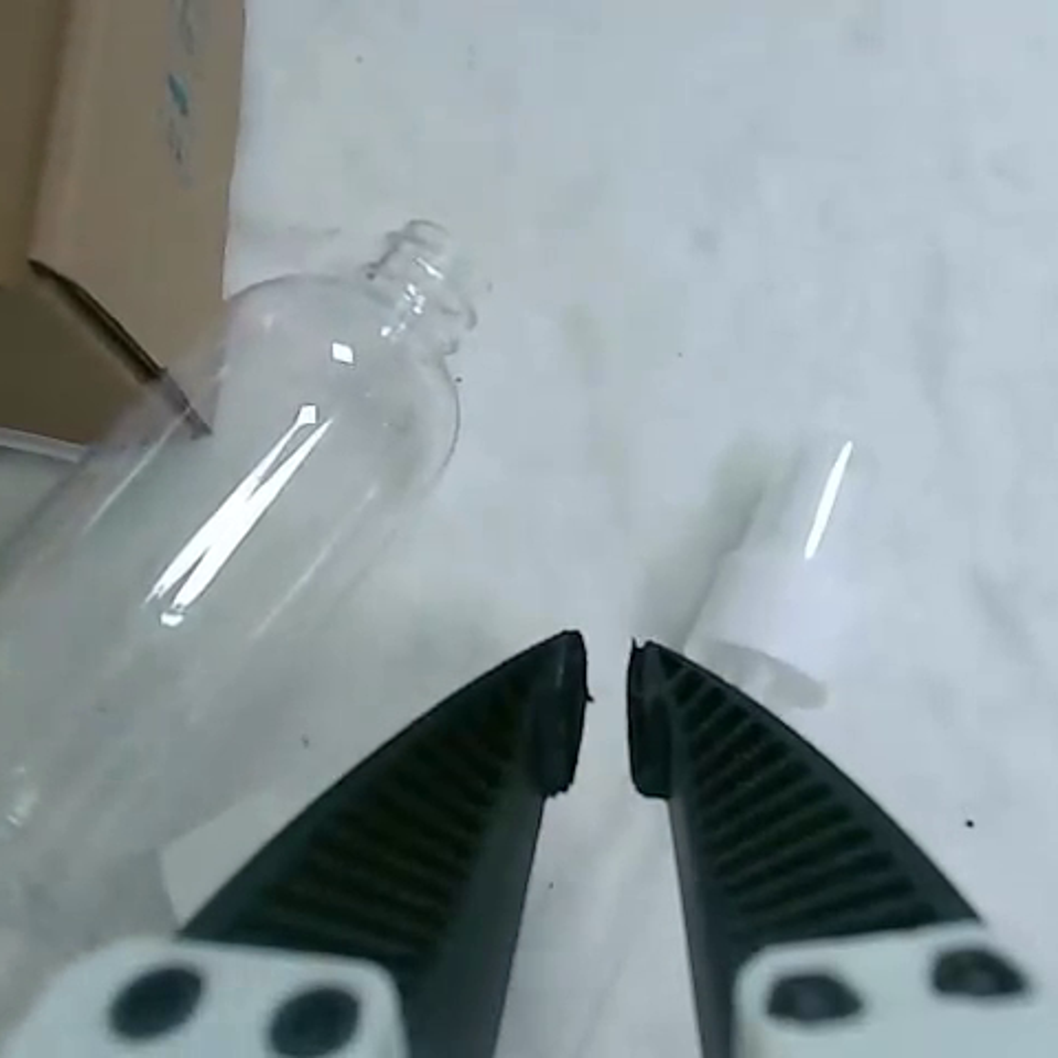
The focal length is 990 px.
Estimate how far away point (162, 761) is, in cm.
16.5
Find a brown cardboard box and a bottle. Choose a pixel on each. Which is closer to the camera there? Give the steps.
Brown cardboard box: pixel (78, 120), depth ≈ 13.8 cm
Bottle: pixel (155, 600), depth ≈ 16.9 cm
Compare the depths: 13.8 < 16.9
Closer to the camera: brown cardboard box
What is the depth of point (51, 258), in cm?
13.1
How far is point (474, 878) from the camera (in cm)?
9.3
